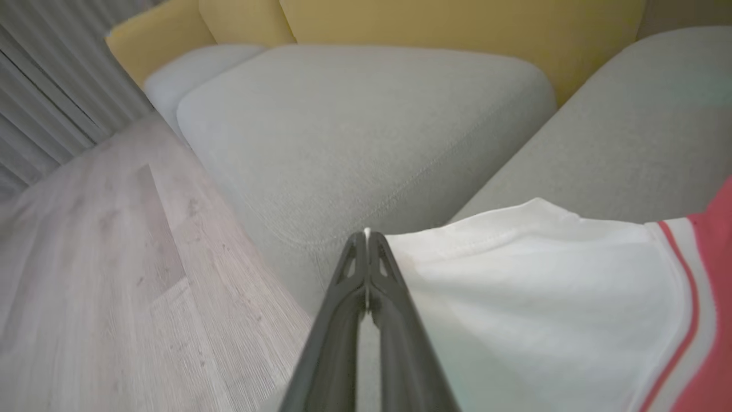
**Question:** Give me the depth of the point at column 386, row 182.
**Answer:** 0.361 m.

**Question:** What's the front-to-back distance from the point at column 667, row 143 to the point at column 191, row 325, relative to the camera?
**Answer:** 0.490 m.

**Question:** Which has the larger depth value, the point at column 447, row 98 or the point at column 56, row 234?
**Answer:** The point at column 56, row 234.

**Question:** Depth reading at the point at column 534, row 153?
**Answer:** 0.308 m.

